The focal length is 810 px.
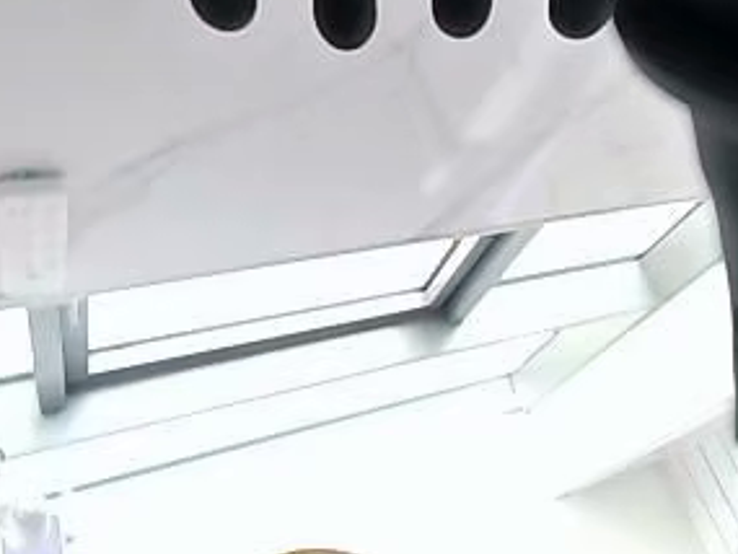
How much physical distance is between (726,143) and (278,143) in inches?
35.13

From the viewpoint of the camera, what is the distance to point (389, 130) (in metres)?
0.959

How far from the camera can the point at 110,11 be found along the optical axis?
685 mm

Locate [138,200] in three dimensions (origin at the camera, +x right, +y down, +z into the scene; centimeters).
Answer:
(-25.9, -9.0, 94.1)

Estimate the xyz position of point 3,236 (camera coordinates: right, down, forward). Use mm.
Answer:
(-379, -46, 889)

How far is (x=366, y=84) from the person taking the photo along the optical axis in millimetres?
871

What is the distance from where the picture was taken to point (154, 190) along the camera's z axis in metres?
0.930

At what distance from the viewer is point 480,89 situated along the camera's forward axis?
0.940m

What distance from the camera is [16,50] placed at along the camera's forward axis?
2.278 ft

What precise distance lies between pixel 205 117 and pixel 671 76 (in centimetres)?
82.8

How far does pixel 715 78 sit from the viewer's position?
0.049m

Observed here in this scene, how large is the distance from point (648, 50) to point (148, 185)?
2.987 feet

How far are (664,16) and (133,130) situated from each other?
82.7 cm

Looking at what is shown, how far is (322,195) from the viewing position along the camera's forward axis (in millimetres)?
1049

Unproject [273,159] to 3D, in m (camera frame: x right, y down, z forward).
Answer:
(-0.111, -0.140, 0.945)

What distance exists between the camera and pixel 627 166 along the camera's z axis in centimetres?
122.9
